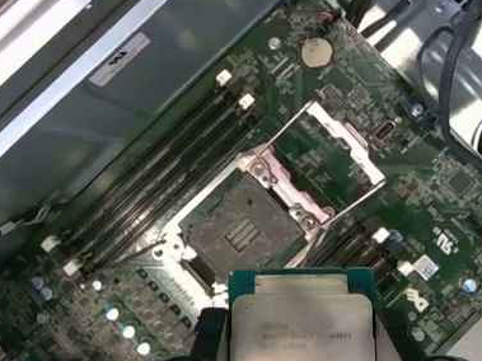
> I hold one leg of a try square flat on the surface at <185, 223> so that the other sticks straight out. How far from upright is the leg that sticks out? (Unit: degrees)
7°.
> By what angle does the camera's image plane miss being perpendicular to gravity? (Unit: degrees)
6°.
